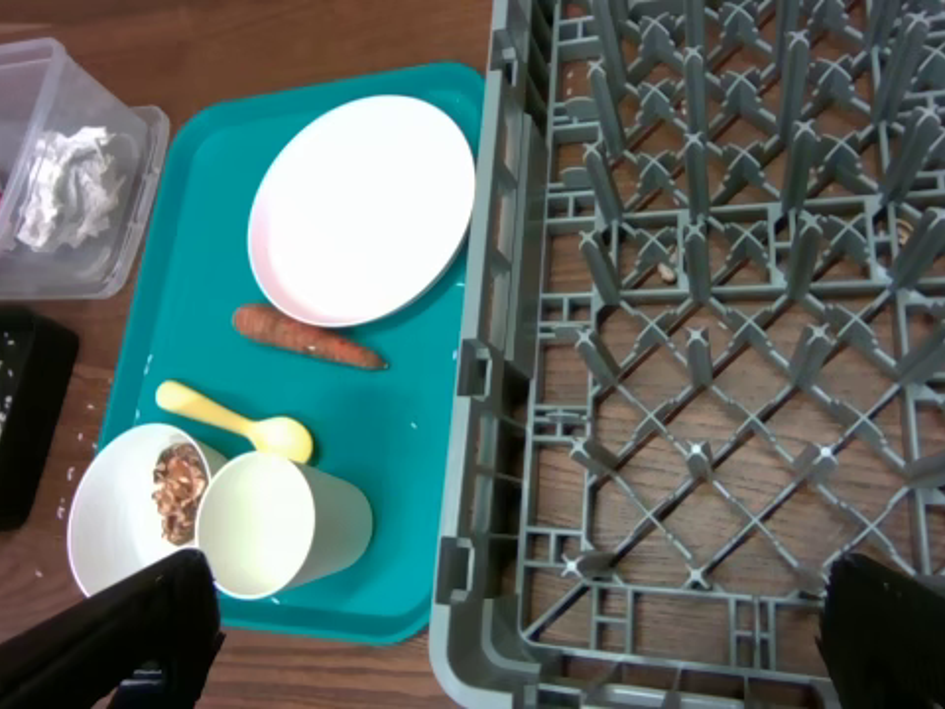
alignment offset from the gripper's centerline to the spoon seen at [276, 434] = 16.7 cm left, then 16.2 cm down
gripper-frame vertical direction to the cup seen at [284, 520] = down
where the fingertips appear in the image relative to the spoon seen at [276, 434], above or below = below
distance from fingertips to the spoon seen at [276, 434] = 38.1 cm
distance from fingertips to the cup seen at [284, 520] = 28.6 cm
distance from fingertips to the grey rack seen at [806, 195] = 32.9 cm
